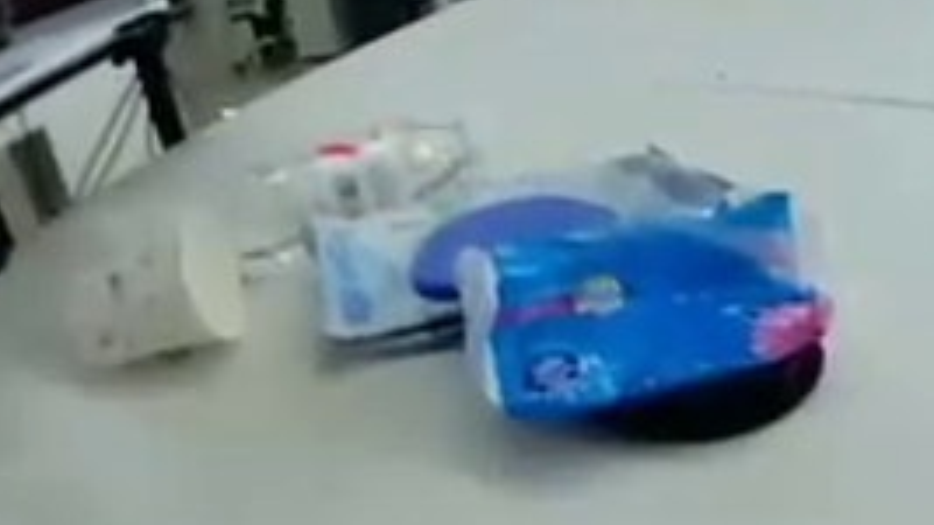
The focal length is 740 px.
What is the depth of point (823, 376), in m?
0.280
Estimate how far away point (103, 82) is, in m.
1.773
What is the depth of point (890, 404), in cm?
25.9
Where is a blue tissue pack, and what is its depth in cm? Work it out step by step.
Location: (606, 320)
Opposite edges: (466, 344), (806, 281)
Size in the image = √((806 − 466)² + (344 − 281)²) = 346 px
True size ≈ 13.5 cm
Distance = focal length × true size ÷ size in the image = 740 × 13.5 ÷ 346 = 28.9 cm
